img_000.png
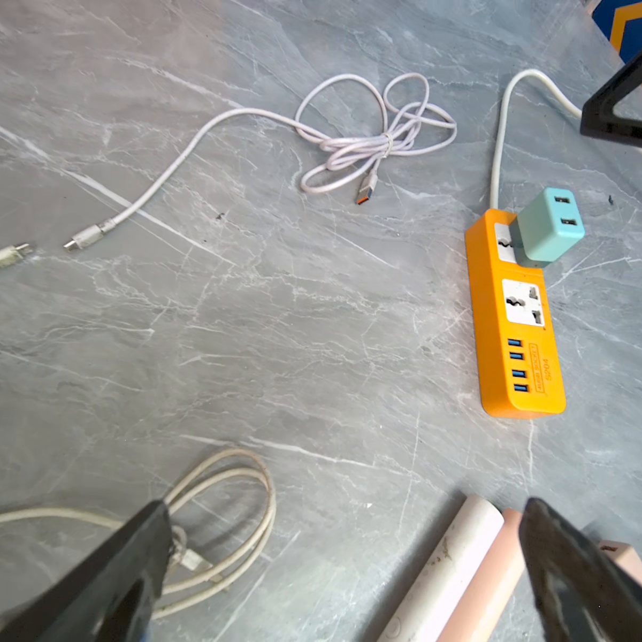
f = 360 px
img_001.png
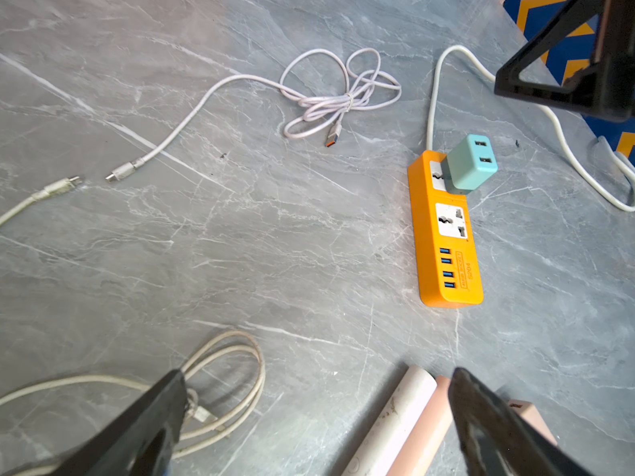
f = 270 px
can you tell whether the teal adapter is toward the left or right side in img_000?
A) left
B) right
B
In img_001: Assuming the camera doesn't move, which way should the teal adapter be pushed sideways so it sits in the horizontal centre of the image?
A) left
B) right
A
